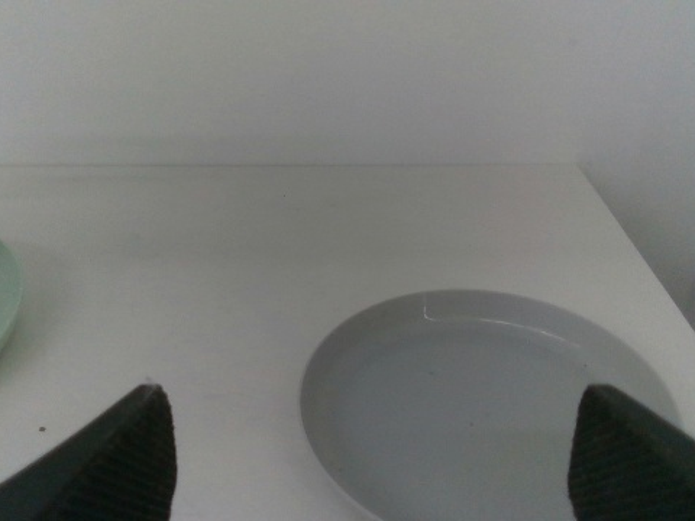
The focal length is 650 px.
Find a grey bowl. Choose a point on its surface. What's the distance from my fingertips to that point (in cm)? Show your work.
Where the fingertips would meet: at (369, 440), depth: about 11.9 cm
Grey bowl: at (498, 398), depth: about 35.1 cm
Forward = object depth - fingertip depth = 35.1 - 11.9 = 23.2 cm
Right of the fingertips: about 8.4 cm
Down from the fingertips: about 4.0 cm
Straight-line distance = sqrt(forward^2 + right^2 + down^2) = sqrt(23.2^2 + 8.4^2 + 4.0^2) = 25.0 cm
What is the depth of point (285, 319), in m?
0.42
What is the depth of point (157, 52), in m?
0.57
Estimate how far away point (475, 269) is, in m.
0.47
